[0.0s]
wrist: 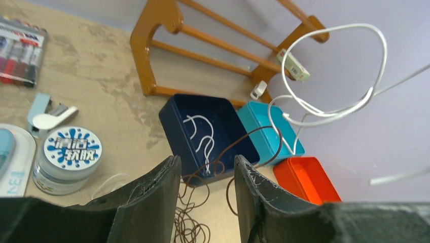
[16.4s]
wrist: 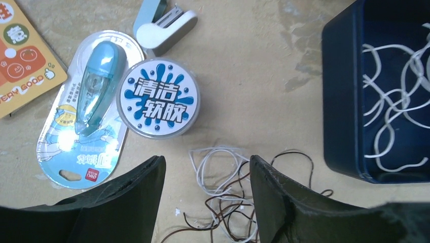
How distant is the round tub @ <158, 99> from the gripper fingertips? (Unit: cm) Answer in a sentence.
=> The gap from the gripper tips to the round tub @ <158, 99> is around 6.2 centimeters.
